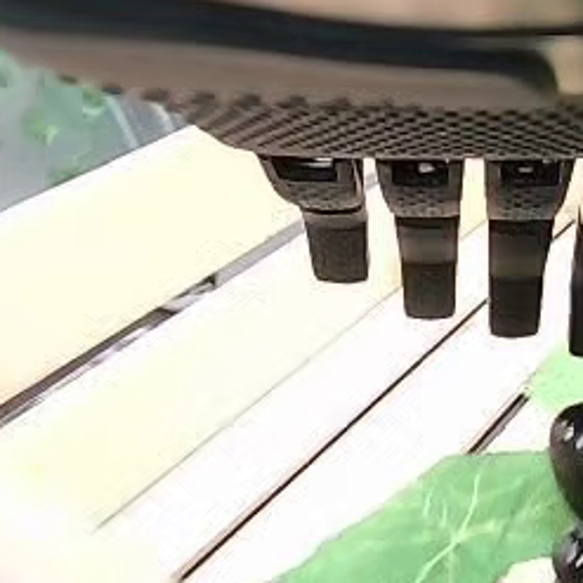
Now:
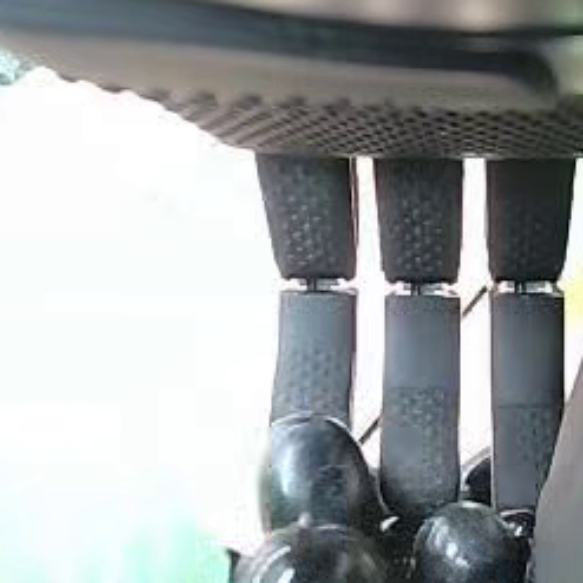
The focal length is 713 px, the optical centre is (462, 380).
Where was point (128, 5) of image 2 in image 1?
on the gripper
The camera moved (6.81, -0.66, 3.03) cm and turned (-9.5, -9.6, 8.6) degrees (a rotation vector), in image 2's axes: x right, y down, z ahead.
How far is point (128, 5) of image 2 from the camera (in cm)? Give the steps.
Same point in image 1: it moves with the camera, so can't triangulate
Depth by eye ≈ 5.3 cm
